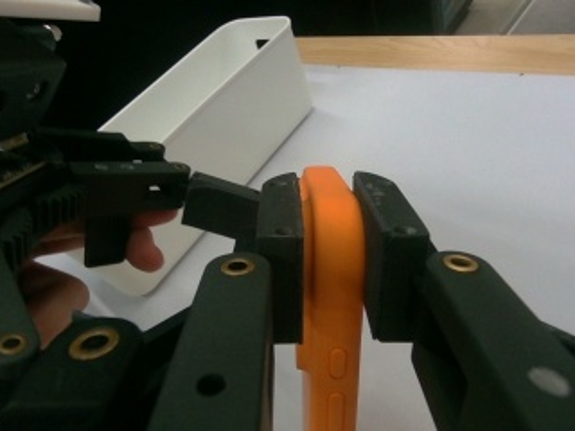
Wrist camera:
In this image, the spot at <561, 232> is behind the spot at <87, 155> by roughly 7 cm.
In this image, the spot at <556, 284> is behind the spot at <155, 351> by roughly 15 cm.
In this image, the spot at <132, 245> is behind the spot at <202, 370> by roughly 13 cm.
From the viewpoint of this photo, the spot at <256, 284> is 6 cm away.
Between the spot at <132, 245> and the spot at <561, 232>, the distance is 24 cm.
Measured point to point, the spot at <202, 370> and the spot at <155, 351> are 2 cm apart.
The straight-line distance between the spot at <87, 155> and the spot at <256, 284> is 14 cm.
